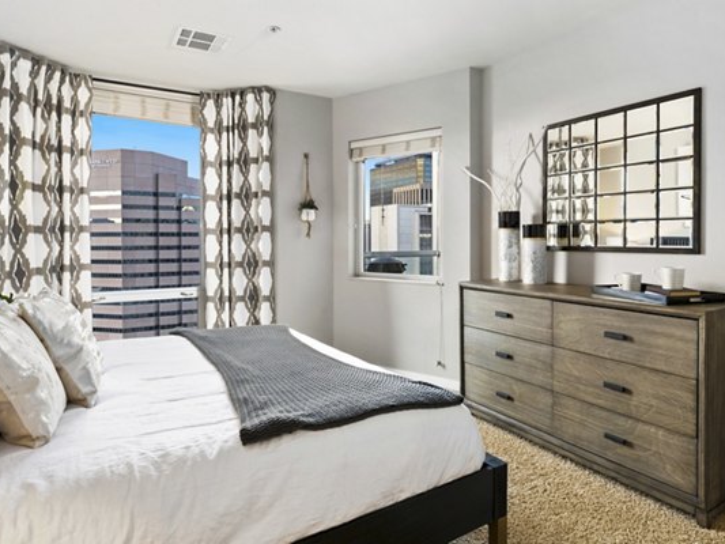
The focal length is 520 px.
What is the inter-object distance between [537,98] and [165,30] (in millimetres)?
2389

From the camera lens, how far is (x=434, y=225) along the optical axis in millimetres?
4145

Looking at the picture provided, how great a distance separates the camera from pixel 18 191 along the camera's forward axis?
3514 mm

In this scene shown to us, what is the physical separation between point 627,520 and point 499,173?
7.71 ft

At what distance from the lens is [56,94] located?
372 centimetres

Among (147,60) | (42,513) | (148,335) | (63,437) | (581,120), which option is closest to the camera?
(42,513)

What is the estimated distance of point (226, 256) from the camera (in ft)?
14.3

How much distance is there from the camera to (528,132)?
3480 millimetres

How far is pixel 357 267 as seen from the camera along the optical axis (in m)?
4.66

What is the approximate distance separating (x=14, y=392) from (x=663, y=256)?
2.86 metres

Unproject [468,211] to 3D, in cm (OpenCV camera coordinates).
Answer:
(79, -45, 384)

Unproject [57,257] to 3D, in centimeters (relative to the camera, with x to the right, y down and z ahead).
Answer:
(-219, -10, 377)

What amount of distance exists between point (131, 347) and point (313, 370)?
43.1 inches

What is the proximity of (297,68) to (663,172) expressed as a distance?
8.49 ft

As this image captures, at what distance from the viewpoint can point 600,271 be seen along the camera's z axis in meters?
3.03

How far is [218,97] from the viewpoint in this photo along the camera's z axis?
4.36 m

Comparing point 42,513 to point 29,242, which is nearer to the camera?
point 42,513

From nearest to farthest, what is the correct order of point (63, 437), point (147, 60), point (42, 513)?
point (42, 513) → point (63, 437) → point (147, 60)

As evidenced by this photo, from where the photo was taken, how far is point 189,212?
176 inches

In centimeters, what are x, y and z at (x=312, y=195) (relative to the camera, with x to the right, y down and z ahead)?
(-44, -68, 459)

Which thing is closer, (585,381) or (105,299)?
(585,381)

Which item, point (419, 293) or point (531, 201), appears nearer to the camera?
point (531, 201)

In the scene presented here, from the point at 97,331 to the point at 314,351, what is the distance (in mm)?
2565
